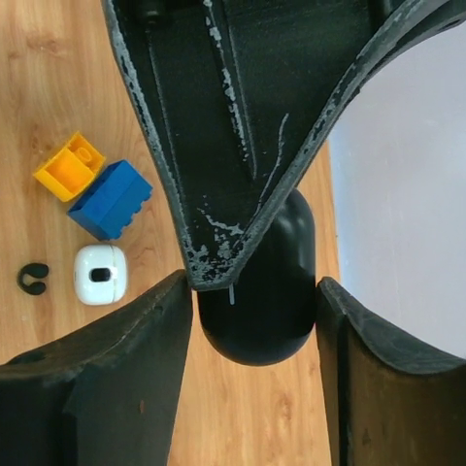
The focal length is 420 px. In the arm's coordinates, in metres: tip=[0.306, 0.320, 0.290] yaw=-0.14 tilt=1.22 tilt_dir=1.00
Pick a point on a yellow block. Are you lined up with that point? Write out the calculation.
Yellow block: at (65, 174)
Spot straight below the gripper: (10, 287)
Error right in the picture ≈ 0.020 m
Error up in the picture ≈ 0.089 m
Picture right, in the arm's axes = (cos(yaw), sin(yaw)) = (cos(-0.14), sin(-0.14)) = (0.990, -0.140)
Picture up, in the arm's axes = (-sin(yaw), cos(yaw)) = (0.140, 0.990)
Move = error right · picture right + error up · picture up = 0.020 · (0.990, -0.140) + 0.089 · (0.140, 0.990) = (0.032, 0.085) m
Goal = tip + move = (0.306, 0.320) + (0.032, 0.085) = (0.338, 0.405) m
Distance to move = √(0.032² + 0.085²) = 0.091 m
Lined up (within 0.02 m)? 0.091 ≥ 0.02, so no
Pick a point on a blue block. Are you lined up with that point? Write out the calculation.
Blue block: at (105, 208)
Spot straight below the gripper: (10, 287)
Error right in the picture ≈ 0.059 m
Error up in the picture ≈ 0.068 m
Picture right, in the arm's axes = (cos(yaw), sin(yaw)) = (cos(-0.14), sin(-0.14)) = (0.990, -0.140)
Picture up, in the arm's axes = (-sin(yaw), cos(yaw)) = (0.140, 0.990)
Move = error right · picture right + error up · picture up = 0.059 · (0.990, -0.140) + 0.068 · (0.140, 0.990) = (0.068, 0.059) m
Goal = tip + move = (0.306, 0.320) + (0.068, 0.059) = (0.374, 0.379) m
Distance to move = √(0.068² + 0.059²) = 0.090 m
Lined up (within 0.02 m)? 0.090 ≥ 0.02, so no
